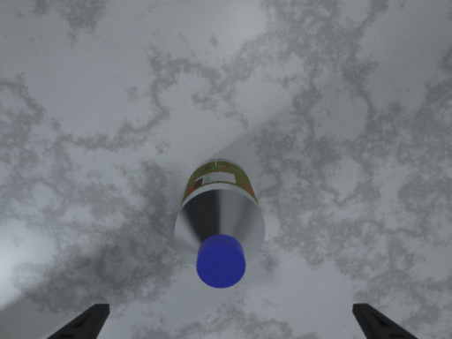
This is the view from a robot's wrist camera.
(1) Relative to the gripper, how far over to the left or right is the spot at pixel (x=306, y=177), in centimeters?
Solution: Something like 8.3 centimeters right.
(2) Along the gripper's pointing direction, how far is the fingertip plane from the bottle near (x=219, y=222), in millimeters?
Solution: Looks like 77 millimeters.
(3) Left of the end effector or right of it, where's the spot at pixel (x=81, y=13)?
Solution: left
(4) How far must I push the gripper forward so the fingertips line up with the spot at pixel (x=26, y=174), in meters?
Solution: That'd be 0.204 meters.
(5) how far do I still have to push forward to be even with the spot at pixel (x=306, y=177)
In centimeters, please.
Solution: 21.5 centimeters in the pointing direction.
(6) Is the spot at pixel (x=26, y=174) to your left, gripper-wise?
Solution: yes
